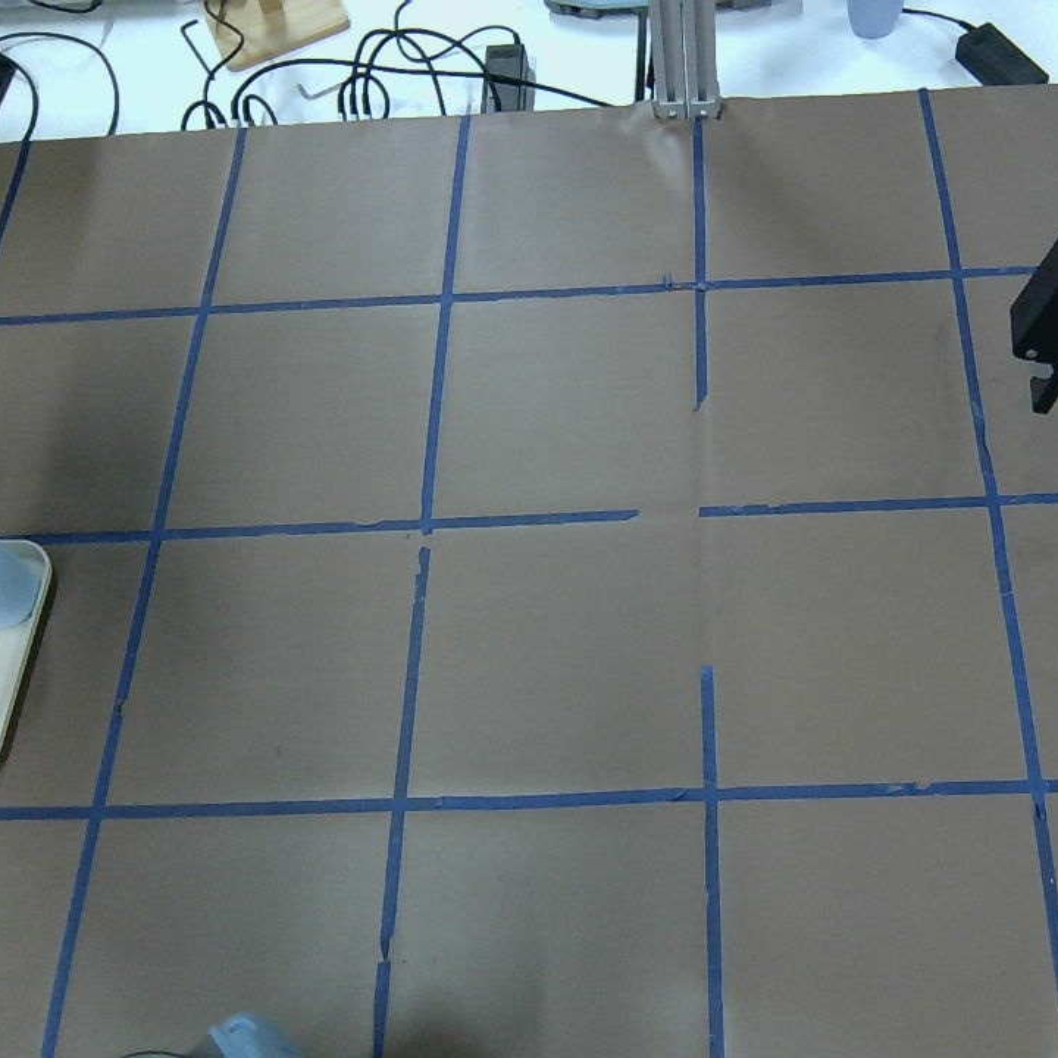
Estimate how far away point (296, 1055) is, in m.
0.577
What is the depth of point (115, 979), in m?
0.751
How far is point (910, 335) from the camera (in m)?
0.943
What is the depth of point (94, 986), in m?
0.751
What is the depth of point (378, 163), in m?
1.068
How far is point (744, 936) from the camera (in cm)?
74.1
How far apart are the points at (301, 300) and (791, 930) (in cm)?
72.8
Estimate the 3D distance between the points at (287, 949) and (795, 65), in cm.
105.4
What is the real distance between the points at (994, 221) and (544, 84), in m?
0.558
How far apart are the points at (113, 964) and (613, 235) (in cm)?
74.8
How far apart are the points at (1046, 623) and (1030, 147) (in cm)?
50.5
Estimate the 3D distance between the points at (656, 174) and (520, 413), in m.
0.301
